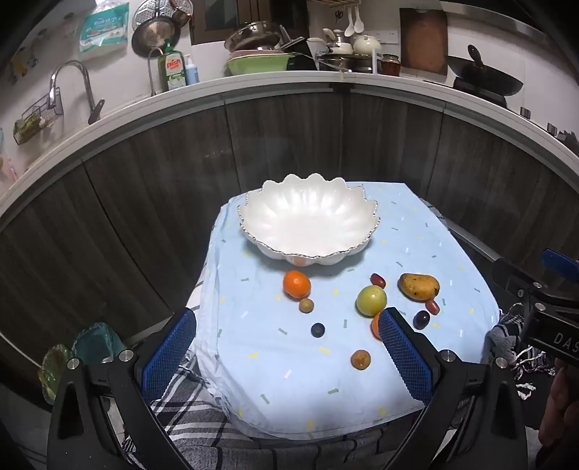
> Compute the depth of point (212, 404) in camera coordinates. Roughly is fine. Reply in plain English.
0.21 meters.
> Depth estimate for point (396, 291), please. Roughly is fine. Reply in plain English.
That's 0.35 meters.
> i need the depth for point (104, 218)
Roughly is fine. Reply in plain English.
0.44 meters.
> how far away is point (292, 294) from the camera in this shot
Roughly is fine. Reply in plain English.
Maybe 0.34 meters.
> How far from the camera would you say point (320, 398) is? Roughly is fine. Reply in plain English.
About 0.24 meters from the camera.
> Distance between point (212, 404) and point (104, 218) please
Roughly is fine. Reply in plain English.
The distance is about 0.53 meters.
